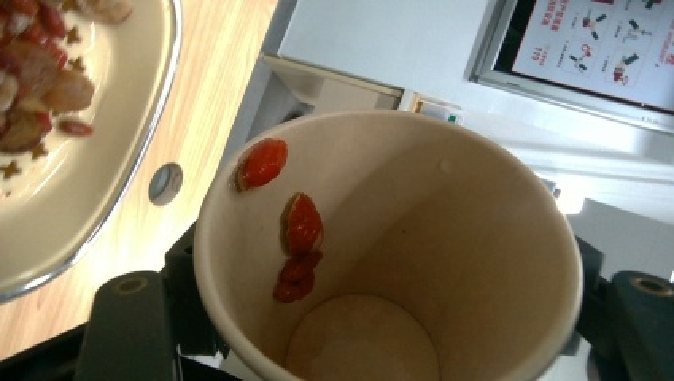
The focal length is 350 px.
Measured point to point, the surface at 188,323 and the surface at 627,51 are 167.4 cm apart.
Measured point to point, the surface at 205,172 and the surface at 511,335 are 40.9 cm apart.
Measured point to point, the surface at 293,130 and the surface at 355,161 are 2.4 cm apart.
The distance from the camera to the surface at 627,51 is 123.8 cm.
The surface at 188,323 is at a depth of 7.3 cm.
